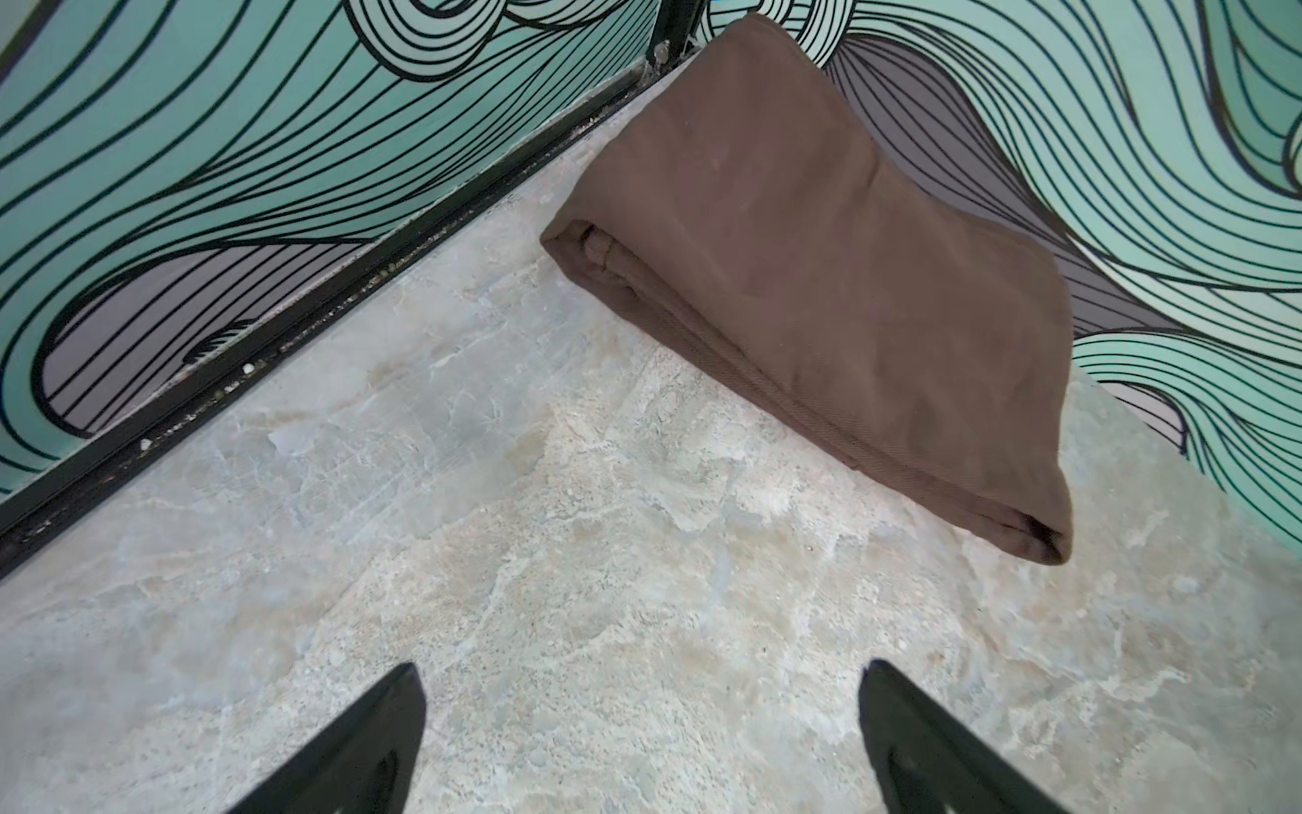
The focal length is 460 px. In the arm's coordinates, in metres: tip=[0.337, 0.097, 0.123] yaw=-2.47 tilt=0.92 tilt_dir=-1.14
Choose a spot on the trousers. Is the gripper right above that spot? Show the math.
Trousers: at (810, 283)
Where the gripper would land: (555, 661)
Offset right in the image: about 0.148 m
Offset up in the image: about 0.206 m
Image right, in the arm's axes = (cos(yaw), sin(yaw)) = (cos(-2.47), sin(-2.47)) = (-0.783, -0.622)
Image up, in the arm's axes = (-sin(yaw), cos(yaw)) = (0.622, -0.783)
Move = offset right * image right + offset up * image up = 0.148 * (-0.783, -0.622) + 0.206 * (0.622, -0.783) = (0.012, -0.253) m
New position = tip + move = (0.337, 0.097) + (0.012, -0.253) = (0.349, -0.156) m
Length of the move = sqrt(0.012^2 + (-0.253)^2) = 0.253 m
Lined up (within 0.02 m)? 0.253 >= 0.02, so no
